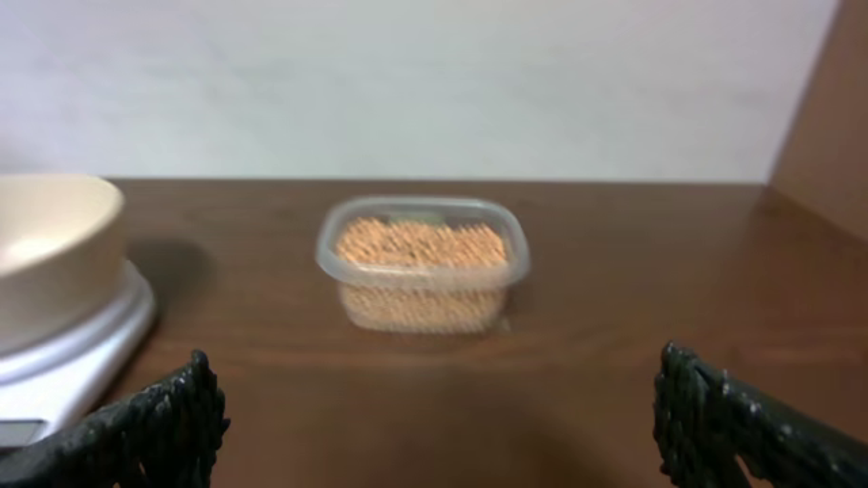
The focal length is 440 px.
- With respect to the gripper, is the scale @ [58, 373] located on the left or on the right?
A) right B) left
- B
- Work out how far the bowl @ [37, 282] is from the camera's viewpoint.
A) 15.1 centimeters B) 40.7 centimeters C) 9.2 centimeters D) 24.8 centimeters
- D
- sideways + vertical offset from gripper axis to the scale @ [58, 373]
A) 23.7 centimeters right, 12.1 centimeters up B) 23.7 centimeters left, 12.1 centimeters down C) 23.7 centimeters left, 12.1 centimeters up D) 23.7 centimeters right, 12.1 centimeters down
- B
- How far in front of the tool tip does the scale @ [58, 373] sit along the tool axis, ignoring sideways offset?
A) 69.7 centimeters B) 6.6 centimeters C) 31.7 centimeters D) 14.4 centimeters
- D
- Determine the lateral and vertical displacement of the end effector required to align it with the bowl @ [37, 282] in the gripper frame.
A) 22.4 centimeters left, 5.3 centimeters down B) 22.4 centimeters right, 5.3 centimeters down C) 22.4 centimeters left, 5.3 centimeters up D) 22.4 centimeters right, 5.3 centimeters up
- A
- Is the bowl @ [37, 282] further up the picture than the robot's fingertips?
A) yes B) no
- A
